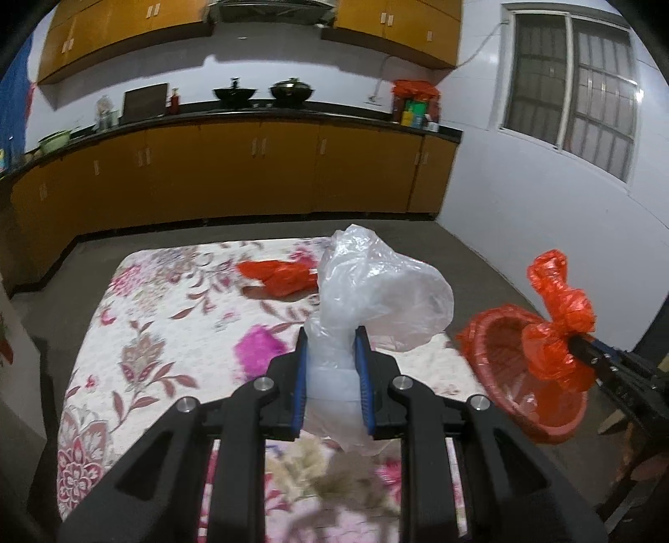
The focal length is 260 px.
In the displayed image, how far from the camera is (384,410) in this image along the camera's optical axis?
6.6cm

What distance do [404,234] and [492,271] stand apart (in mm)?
728

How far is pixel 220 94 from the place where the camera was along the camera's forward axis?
1297 mm

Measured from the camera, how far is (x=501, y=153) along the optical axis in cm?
140.5

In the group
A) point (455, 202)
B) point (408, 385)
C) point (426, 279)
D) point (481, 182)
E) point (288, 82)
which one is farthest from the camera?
point (455, 202)

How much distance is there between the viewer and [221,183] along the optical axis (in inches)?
57.73

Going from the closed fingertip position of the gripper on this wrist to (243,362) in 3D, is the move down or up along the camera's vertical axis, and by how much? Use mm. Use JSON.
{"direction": "down", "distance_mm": 52}

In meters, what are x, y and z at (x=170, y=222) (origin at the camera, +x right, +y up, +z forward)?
(-1.109, 0.347, 1.476)

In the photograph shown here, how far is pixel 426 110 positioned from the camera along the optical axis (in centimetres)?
183.1

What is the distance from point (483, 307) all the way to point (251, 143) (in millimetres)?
1674

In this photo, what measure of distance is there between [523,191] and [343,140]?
1.27 metres

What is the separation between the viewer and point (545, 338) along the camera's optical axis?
0.561 ft

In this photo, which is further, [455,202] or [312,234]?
[455,202]

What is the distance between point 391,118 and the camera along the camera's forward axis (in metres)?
1.99

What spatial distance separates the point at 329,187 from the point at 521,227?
137.0 centimetres

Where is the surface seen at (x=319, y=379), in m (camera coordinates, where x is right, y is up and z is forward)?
(-0.005, -0.042, 0.096)

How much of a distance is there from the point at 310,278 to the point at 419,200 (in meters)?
1.89

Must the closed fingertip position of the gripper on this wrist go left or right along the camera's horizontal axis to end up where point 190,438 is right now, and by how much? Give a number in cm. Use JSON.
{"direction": "left", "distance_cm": 3.7}

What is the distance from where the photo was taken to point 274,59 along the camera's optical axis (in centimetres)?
147.2

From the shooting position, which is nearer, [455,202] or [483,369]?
[483,369]

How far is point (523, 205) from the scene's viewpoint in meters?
1.32

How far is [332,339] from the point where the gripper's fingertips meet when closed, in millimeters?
25

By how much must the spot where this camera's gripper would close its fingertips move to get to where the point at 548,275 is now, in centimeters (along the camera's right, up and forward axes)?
(21.6, 3.2, 6.0)

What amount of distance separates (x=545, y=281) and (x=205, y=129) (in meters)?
1.68

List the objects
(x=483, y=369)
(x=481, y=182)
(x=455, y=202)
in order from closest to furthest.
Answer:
1. (x=483, y=369)
2. (x=481, y=182)
3. (x=455, y=202)

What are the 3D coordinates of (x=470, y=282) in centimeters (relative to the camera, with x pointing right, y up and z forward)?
(85.8, -6.4, 144.2)
